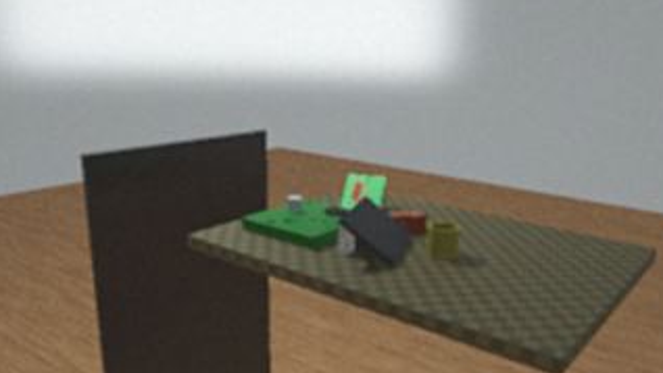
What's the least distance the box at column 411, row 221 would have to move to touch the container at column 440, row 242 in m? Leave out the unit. 0.103
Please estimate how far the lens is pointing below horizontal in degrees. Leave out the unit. 14
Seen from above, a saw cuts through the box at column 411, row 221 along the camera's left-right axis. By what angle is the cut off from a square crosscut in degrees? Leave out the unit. 78
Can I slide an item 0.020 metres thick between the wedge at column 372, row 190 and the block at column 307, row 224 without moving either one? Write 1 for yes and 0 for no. 1
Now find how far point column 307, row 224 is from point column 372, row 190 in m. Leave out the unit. 0.263
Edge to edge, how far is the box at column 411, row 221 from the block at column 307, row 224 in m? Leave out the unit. 0.040
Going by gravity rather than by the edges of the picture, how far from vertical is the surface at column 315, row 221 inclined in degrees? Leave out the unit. 89
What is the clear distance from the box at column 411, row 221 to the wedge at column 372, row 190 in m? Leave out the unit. 0.114
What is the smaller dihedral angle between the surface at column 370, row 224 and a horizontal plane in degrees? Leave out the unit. 35
